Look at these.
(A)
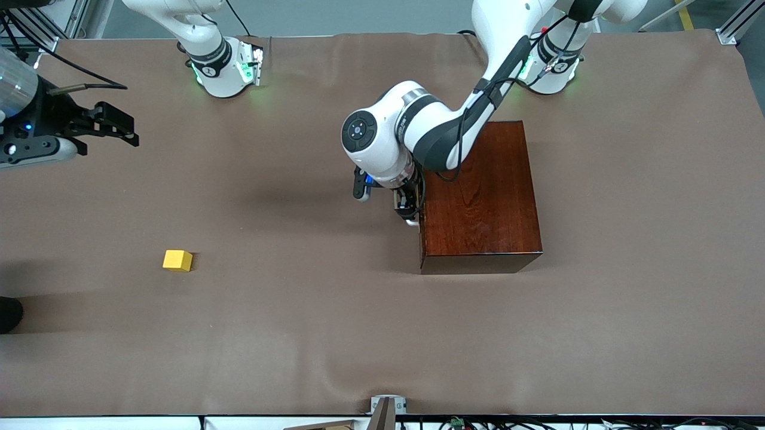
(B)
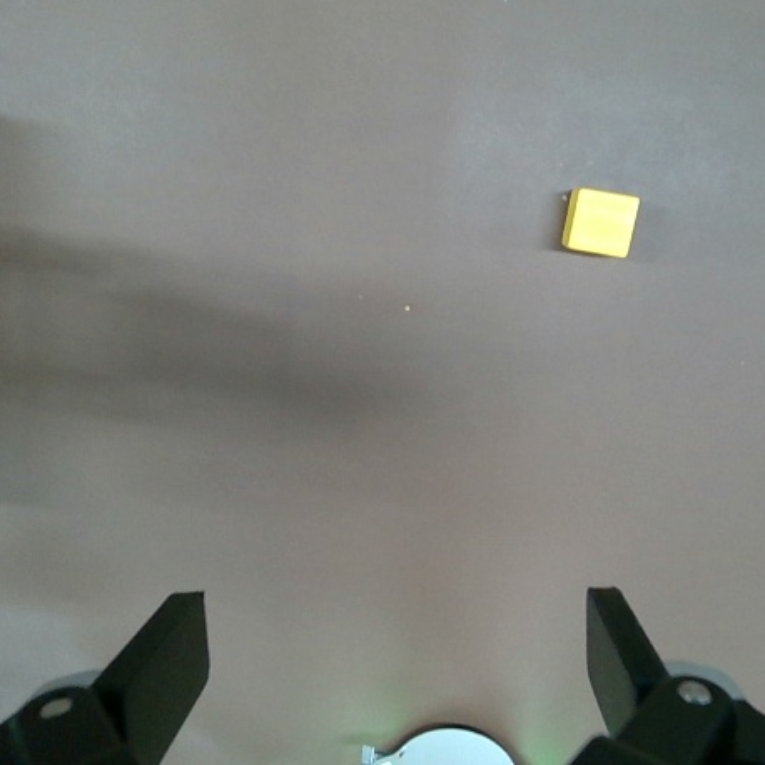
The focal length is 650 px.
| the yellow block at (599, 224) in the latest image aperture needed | 5.8 cm |
